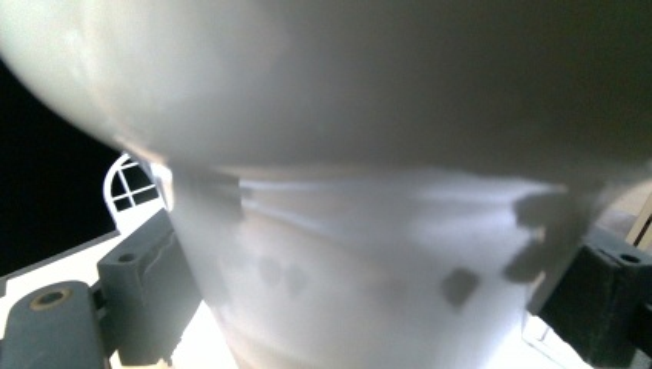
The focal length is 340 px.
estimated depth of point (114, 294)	0.06 metres
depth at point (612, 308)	0.06 metres
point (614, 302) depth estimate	0.06 metres
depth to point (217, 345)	0.38 metres
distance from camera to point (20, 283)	0.50 metres
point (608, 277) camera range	0.06 metres
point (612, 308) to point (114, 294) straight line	0.10 metres
